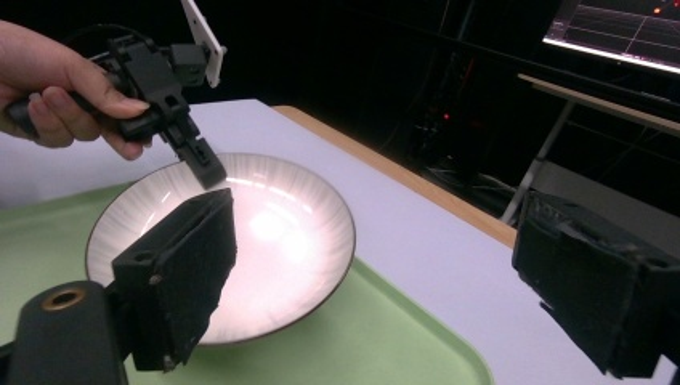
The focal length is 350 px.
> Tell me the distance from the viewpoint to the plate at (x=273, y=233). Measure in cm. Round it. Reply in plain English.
From the lens, the plate at (x=273, y=233) is about 29 cm away.
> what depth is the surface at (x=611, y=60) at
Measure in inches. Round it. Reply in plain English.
The surface at (x=611, y=60) sits 52 in from the camera.
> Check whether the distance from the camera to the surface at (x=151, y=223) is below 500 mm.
yes
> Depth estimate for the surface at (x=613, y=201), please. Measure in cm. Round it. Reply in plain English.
The z-distance from the camera to the surface at (x=613, y=201) is 149 cm.
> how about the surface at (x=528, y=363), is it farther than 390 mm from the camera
no
